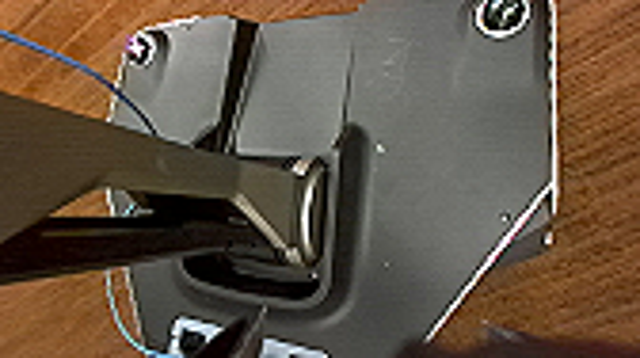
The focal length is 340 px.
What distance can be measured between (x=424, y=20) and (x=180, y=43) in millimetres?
376

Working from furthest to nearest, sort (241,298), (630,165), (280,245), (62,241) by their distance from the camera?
(630,165) → (241,298) → (280,245) → (62,241)

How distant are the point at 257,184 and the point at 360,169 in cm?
14.6

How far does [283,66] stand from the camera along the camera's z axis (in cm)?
51.9

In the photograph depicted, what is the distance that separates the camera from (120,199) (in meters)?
0.516

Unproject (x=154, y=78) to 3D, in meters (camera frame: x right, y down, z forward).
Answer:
(-0.266, -0.163, 0.555)

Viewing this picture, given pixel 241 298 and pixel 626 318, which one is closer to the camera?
pixel 241 298

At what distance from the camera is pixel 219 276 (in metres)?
0.462

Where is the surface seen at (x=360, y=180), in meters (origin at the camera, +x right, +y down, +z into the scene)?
(0.047, 0.002, 0.397)

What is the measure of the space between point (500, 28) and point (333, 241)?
299mm

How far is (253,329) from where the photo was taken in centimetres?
11.7

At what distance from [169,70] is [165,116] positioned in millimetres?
77

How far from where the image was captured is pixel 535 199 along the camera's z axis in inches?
13.52

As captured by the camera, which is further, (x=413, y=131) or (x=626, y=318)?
(x=626, y=318)

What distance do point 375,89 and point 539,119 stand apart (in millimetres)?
178

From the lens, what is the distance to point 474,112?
38.0 cm

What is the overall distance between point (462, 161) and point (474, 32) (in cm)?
15.1

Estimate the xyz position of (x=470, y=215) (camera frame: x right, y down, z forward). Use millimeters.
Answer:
(159, 38, 362)

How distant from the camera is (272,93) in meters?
0.514

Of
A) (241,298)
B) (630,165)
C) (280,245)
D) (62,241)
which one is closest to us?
(62,241)

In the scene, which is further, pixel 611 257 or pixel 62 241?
pixel 611 257

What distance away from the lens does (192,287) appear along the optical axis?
481mm

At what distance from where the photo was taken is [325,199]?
377 mm
